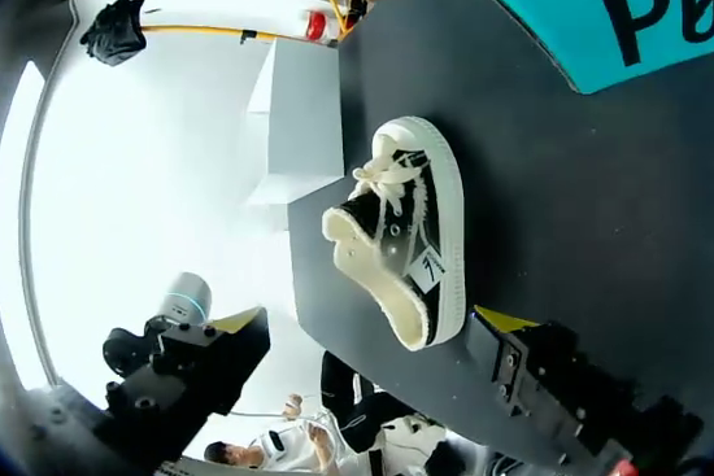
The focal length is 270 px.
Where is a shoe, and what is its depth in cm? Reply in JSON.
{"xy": [408, 239], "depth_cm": 24.5}
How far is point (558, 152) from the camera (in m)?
0.180
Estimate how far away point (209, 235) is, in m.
1.362
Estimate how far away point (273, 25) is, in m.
1.769
